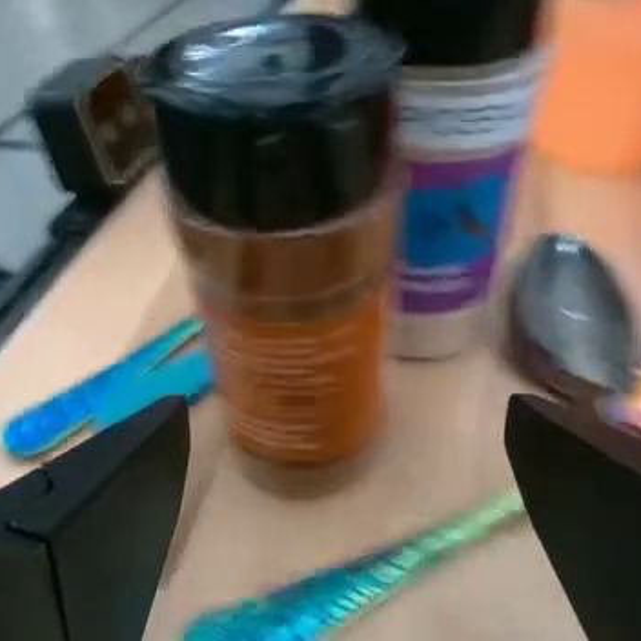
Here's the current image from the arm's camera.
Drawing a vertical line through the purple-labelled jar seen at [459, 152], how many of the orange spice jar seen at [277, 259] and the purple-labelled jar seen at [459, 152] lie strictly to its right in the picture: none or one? None.
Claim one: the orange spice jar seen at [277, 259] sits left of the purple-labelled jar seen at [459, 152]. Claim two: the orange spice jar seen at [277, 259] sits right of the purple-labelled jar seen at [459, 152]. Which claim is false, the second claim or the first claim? The second claim.
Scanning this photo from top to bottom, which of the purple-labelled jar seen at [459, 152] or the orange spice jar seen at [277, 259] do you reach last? The orange spice jar.
